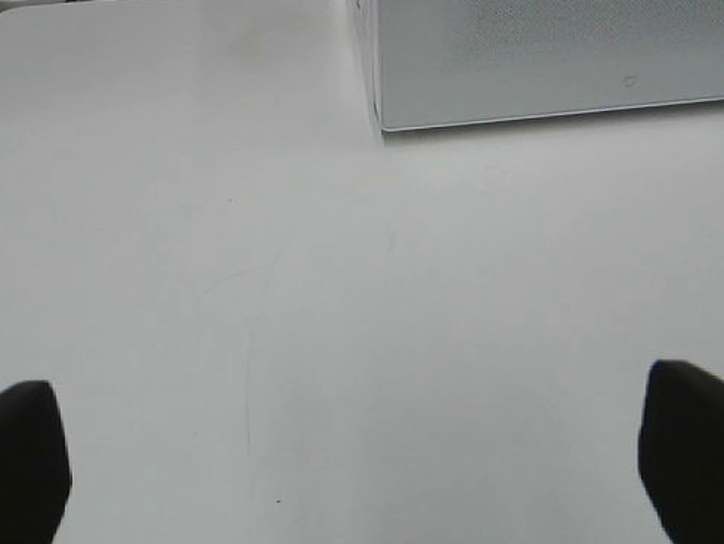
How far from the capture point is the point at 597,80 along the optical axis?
0.504m

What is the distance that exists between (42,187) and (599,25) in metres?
0.398

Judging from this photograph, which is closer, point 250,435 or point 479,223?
point 250,435

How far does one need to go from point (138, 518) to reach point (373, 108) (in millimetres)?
325

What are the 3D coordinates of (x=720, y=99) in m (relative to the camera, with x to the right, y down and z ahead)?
(0.257, -0.124, 0.529)

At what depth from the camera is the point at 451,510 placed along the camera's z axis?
0.365m

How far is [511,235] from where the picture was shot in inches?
18.67

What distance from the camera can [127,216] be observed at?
502mm

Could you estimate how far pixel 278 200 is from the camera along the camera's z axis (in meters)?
0.506

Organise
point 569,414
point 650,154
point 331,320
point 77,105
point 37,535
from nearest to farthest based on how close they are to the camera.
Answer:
point 37,535
point 569,414
point 331,320
point 650,154
point 77,105

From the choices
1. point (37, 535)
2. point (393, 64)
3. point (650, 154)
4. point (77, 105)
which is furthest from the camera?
point (77, 105)

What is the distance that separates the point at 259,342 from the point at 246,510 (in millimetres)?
100

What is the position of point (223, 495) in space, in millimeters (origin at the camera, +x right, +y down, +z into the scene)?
(-70, 114, 374)

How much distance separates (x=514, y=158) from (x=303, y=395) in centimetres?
23.4

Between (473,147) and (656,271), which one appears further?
(473,147)

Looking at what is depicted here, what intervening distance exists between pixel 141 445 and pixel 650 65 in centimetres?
40.5

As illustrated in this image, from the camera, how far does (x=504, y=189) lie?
50.1 cm

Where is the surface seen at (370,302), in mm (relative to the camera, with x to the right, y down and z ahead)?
(5, 19, 447)

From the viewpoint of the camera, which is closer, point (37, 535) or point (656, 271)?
point (37, 535)

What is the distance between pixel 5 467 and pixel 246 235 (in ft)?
1.272

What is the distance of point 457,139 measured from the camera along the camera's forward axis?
0.536 m

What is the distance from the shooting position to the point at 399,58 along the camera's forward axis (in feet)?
1.554

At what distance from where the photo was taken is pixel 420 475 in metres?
0.377
